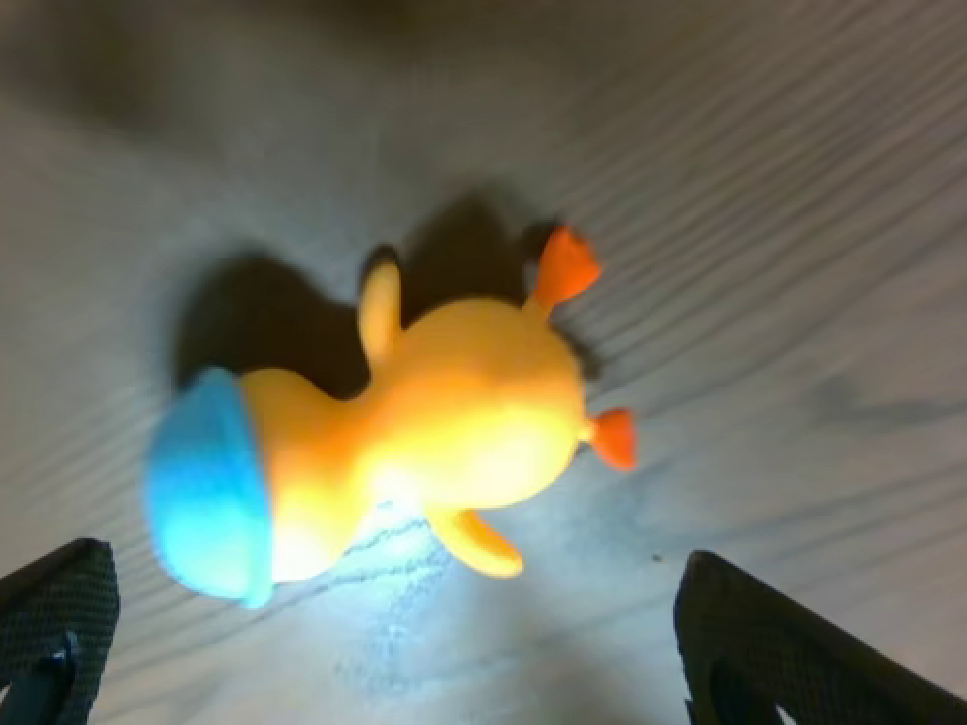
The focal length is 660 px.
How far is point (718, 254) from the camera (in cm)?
17.3
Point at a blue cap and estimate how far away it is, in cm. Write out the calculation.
Position in the image: (202, 476)
Edges: (189, 389), (221, 598)
Size in pixels = √((221 - 189)² + (598 - 389)²) = 211 px
True size ≈ 4.7 cm
Depth = focal length · true size / size in pixels = 660 · 4.7 / 211 = 14.7 cm
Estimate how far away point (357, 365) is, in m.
0.18
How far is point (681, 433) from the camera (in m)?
0.20
